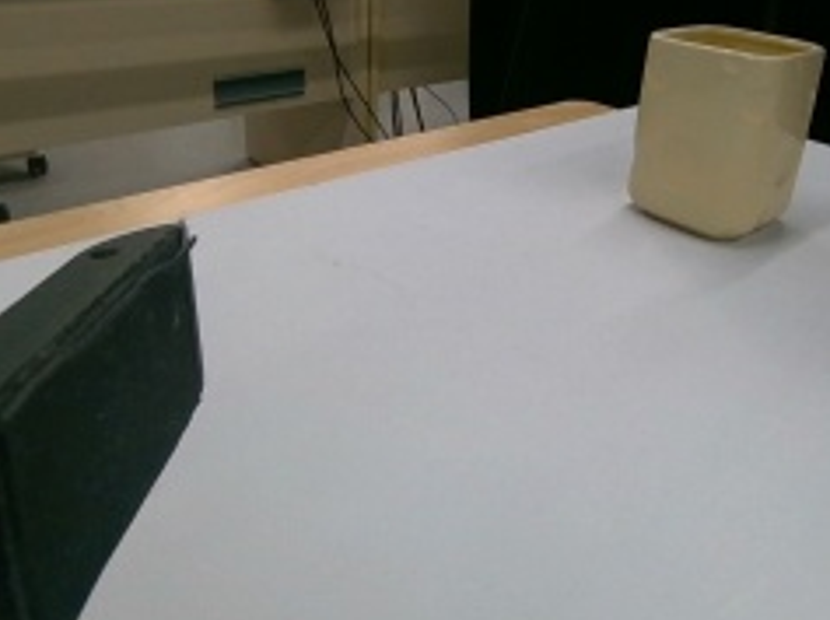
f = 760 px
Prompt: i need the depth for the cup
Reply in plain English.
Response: The cup sits about 0.413 m away.

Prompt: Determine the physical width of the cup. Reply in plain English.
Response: Looks like 0.096 m.

